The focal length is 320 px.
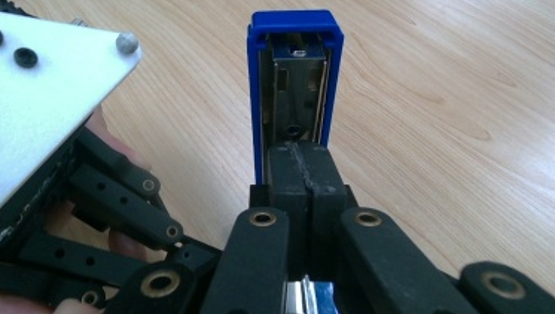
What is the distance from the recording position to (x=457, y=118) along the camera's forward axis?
0.239 meters

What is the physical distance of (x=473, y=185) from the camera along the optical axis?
0.690 ft

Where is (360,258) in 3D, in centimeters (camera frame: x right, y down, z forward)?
(1.6, 1.9, 6.1)

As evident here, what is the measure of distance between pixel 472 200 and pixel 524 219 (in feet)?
0.100

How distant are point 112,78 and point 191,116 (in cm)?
15.4

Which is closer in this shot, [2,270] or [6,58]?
[6,58]

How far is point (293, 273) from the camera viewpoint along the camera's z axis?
0.081 metres

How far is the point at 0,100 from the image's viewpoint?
0.210 ft

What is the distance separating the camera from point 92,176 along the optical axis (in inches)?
4.85

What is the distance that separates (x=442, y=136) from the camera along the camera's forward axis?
23.0 cm

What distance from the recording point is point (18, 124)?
6.4 centimetres

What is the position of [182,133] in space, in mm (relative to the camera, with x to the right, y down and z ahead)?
(-67, -17, 224)

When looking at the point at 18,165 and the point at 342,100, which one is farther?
the point at 342,100

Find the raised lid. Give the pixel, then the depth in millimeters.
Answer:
(293, 69), 91 millimeters

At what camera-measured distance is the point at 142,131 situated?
0.734 ft

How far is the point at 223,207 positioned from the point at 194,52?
143 millimetres

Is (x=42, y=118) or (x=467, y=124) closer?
(x=42, y=118)
